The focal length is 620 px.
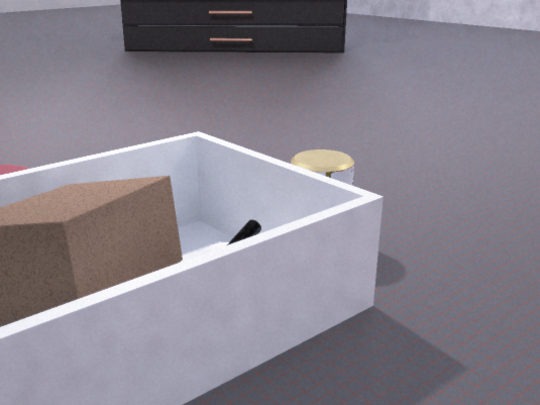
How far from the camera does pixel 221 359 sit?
0.505 metres

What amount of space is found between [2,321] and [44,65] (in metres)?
1.661

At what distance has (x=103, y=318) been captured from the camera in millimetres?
414

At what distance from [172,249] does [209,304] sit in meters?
0.157

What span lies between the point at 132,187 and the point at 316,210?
0.192 metres

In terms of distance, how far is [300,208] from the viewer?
66.5 centimetres

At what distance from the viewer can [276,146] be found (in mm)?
1148

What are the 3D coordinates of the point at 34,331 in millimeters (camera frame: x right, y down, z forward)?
(-149, 81, 381)

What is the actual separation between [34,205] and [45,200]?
0.077ft

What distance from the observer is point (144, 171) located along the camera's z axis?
0.745 meters

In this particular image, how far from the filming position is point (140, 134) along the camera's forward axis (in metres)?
1.221

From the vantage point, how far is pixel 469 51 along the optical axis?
2201 millimetres

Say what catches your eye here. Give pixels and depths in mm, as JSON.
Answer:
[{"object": "box", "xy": [55, 249], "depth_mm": 445}]

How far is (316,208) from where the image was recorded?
645 millimetres

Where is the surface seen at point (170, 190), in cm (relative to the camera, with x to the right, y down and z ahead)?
(-10.2, -1.2, 62.8)
